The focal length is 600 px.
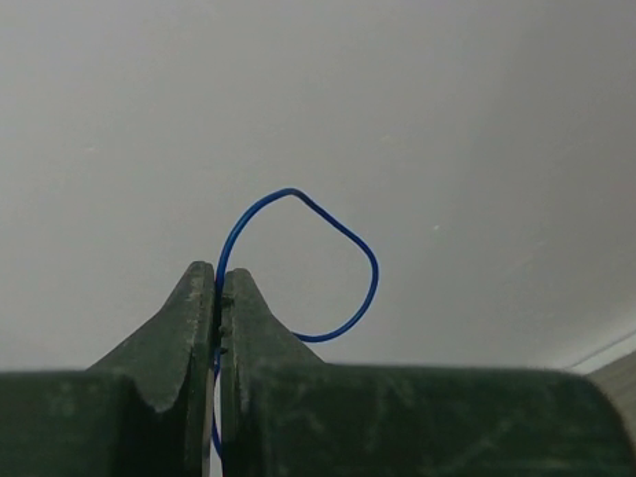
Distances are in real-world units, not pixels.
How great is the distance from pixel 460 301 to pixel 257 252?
0.674 feet

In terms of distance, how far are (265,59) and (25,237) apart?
221 mm

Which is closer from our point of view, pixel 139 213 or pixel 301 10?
pixel 301 10

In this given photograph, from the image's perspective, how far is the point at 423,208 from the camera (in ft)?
1.680

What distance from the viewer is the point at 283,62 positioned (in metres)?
0.415

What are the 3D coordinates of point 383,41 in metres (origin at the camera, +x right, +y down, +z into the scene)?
(0.046, -0.141, 0.431)

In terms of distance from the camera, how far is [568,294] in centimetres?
61.1

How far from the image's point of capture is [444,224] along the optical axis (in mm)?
527

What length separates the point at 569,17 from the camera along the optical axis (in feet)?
1.526

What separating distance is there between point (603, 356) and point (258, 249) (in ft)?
1.252

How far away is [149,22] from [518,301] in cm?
42.2

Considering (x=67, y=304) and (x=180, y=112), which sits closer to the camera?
(x=180, y=112)

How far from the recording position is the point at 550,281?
1.952 feet

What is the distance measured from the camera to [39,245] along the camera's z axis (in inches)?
16.73

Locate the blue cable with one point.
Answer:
(372,260)

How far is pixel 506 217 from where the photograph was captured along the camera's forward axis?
543 mm

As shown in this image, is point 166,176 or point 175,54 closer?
point 175,54

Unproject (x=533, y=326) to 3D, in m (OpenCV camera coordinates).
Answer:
(0.205, 0.084, 0.619)
